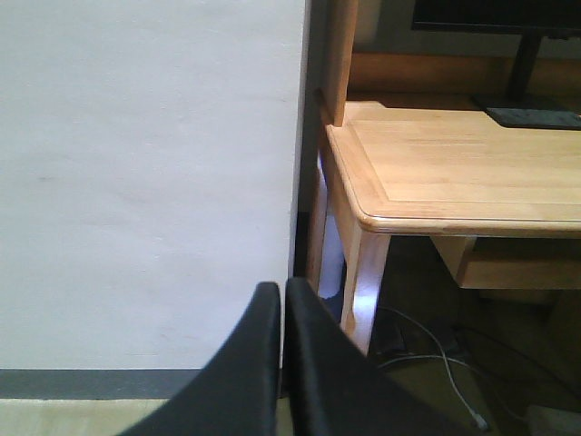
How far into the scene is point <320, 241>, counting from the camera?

112.1 centimeters

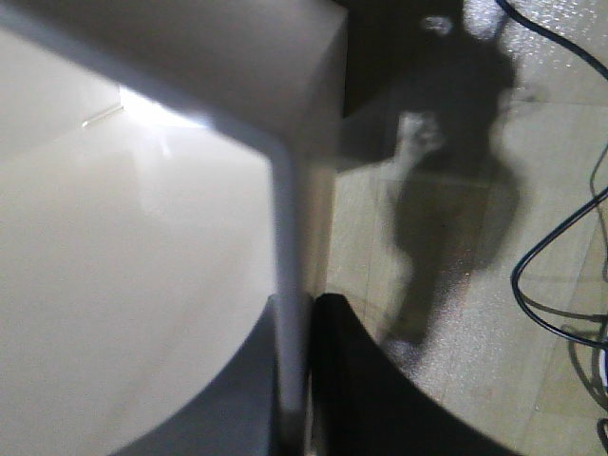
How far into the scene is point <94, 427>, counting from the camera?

20.2 centimeters

